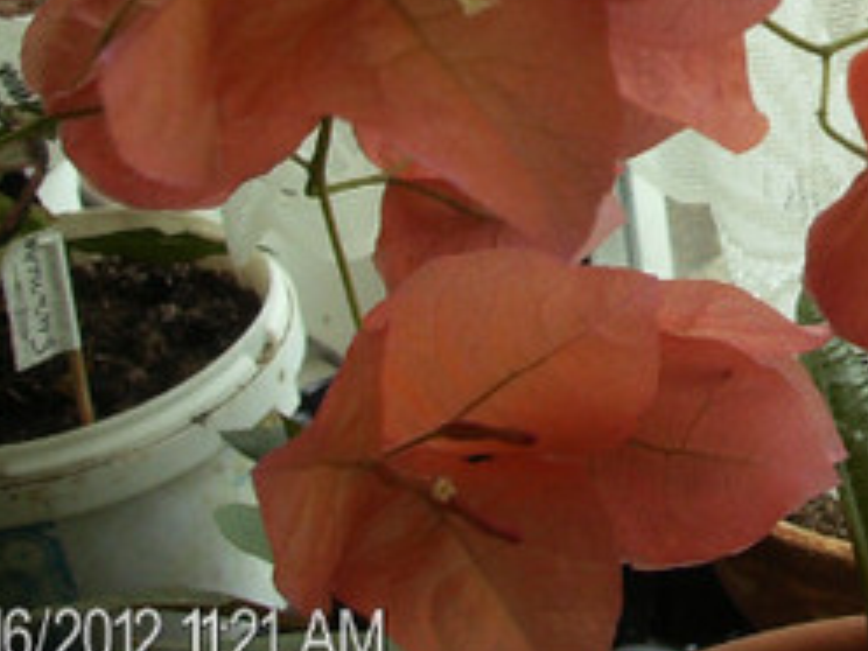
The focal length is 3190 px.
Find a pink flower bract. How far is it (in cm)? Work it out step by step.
Position in the image: (537, 460)
Opposite edges: (278, 565), (817, 341)
Apparent size = √((817 − 278)² + (565 − 341)²) = 584 px
Physical size ≈ 7.4 cm
Depth = focal length × physical size / apparent size = 3190 × 7.4 / 584 = 40.4 cm
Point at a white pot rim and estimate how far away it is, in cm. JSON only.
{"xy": [106, 428], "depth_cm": 70.5}
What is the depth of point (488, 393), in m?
0.403
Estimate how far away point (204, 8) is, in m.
0.337
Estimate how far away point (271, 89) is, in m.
0.347
